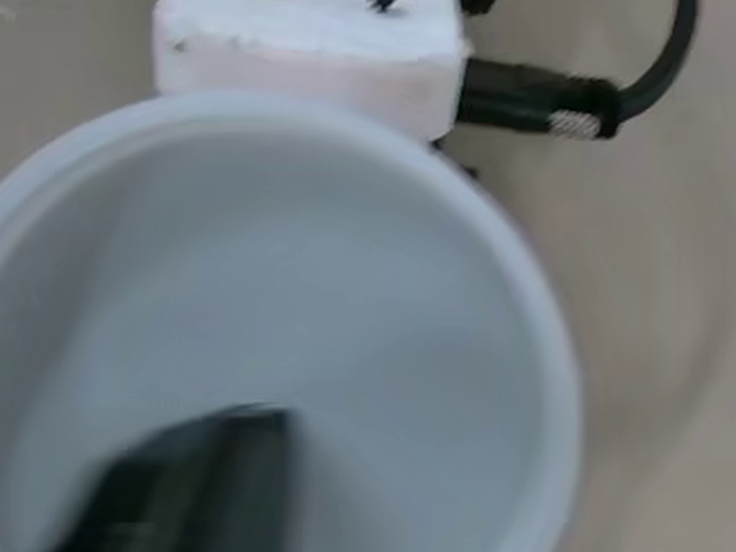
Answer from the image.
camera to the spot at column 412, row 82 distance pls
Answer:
I'd estimate 0.133 metres.
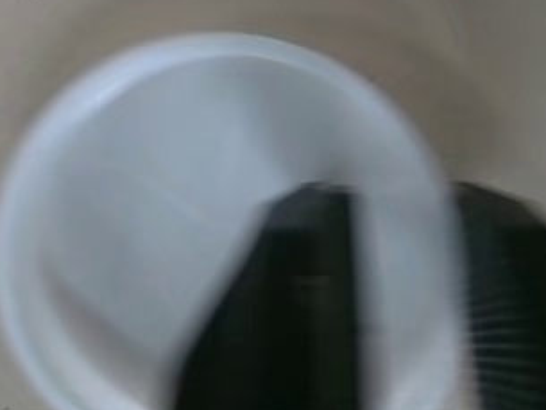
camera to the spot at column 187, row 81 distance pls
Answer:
I'd estimate 0.097 metres.
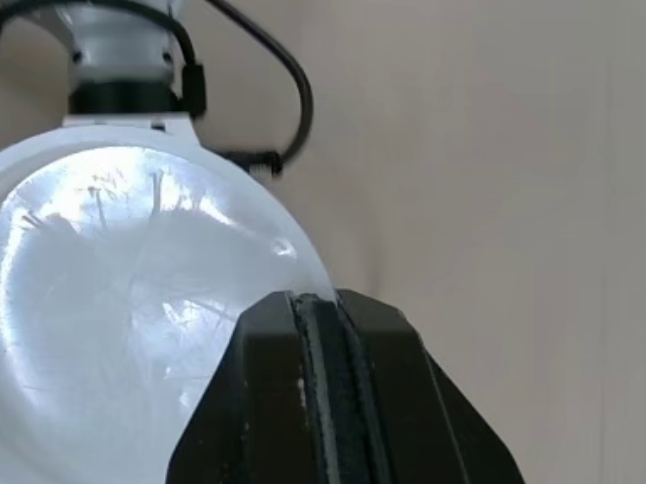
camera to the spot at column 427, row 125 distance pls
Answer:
I'd estimate 0.366 metres.
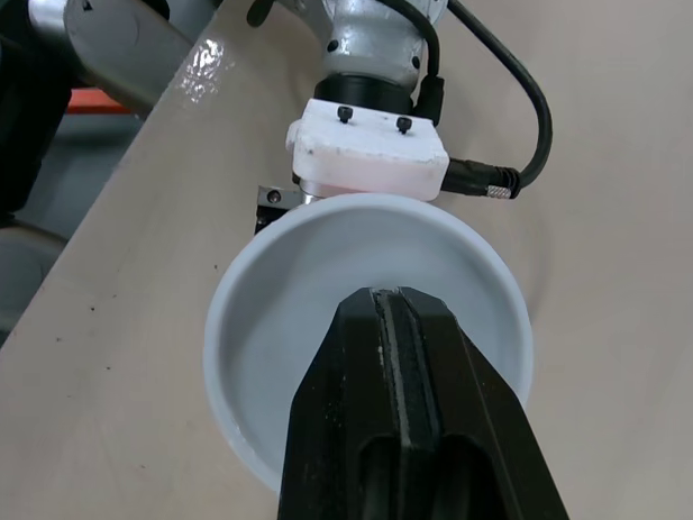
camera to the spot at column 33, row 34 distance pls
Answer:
I'd estimate 0.371 metres.
